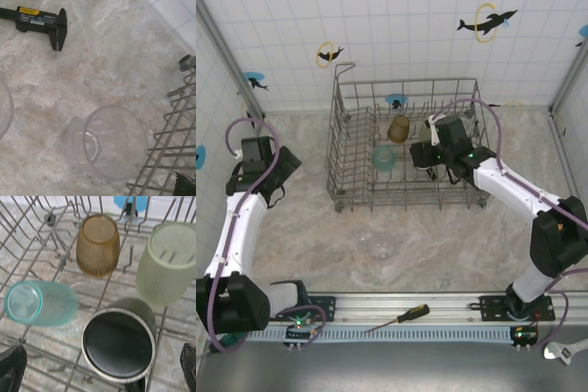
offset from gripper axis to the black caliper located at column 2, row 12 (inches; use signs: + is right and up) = (-3.8, 2.2)
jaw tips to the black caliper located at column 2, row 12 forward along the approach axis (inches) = 10.6
